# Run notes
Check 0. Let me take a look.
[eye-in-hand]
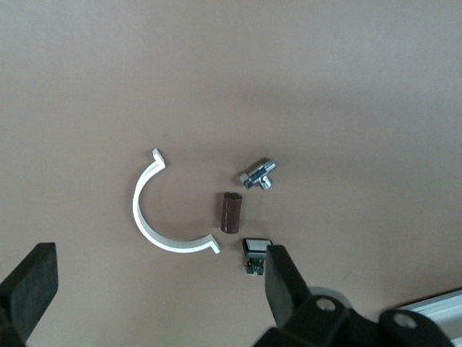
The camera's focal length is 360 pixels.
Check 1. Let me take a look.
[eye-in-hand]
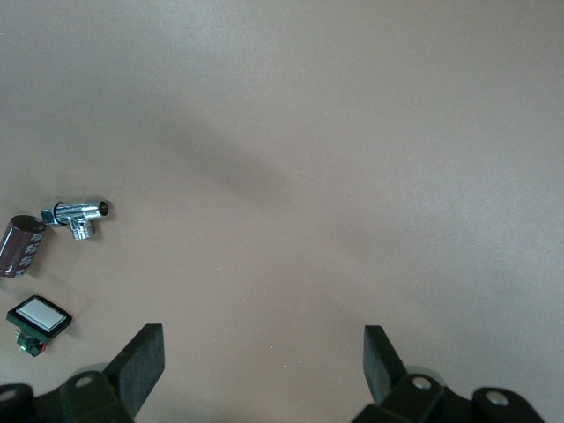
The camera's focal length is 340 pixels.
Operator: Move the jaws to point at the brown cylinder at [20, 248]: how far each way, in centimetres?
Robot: Jog 25.3 cm left and 1.4 cm up.
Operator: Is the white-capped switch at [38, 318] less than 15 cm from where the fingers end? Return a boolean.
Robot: false
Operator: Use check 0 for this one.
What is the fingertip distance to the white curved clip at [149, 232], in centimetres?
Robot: It measures 43.2 cm.
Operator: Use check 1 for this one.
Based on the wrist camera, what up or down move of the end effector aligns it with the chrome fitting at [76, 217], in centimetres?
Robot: Offset is 4.6 cm up.
